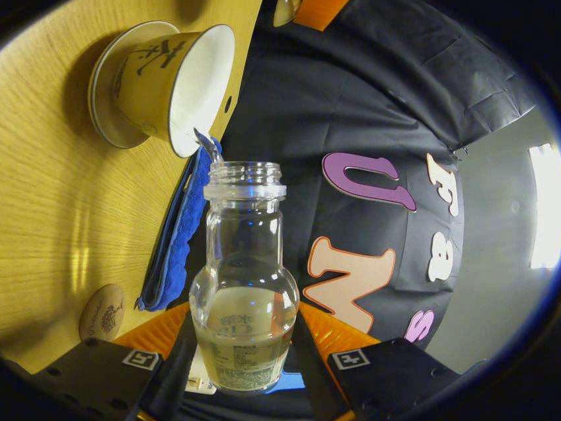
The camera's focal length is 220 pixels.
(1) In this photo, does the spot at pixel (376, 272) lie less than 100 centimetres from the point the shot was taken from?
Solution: Yes.
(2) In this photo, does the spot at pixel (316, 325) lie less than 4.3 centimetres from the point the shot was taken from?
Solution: No.
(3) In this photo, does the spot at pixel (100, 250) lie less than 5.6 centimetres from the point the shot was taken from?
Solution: No.
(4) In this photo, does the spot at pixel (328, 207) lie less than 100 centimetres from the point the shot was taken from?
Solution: Yes.
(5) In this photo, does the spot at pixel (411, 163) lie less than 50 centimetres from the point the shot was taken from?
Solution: No.
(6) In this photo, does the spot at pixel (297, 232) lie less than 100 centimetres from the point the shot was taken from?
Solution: Yes.
